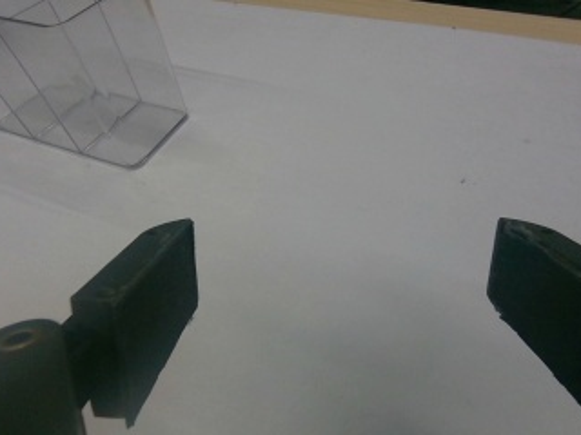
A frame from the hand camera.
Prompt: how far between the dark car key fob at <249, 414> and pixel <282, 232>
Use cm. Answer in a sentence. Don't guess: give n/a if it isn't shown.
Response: n/a

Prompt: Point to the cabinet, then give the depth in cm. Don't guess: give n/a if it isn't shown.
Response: n/a

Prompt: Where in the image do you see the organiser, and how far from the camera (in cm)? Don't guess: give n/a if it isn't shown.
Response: <77, 82>, 20.3cm

